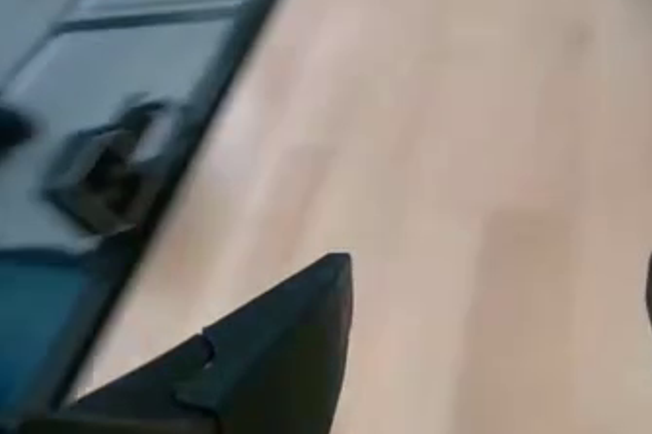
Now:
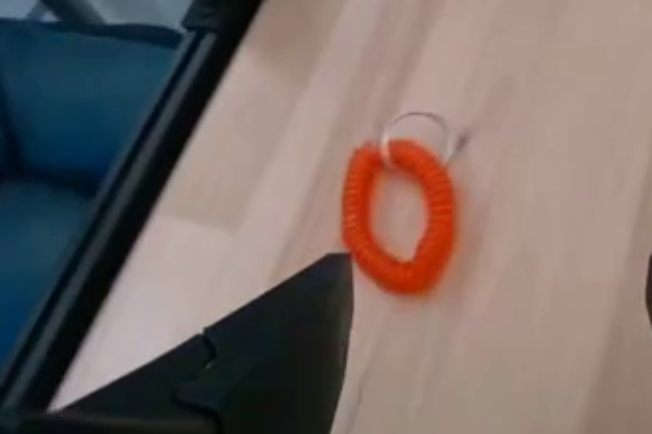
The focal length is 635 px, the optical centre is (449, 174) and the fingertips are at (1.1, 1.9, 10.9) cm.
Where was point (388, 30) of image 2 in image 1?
[259, 264]
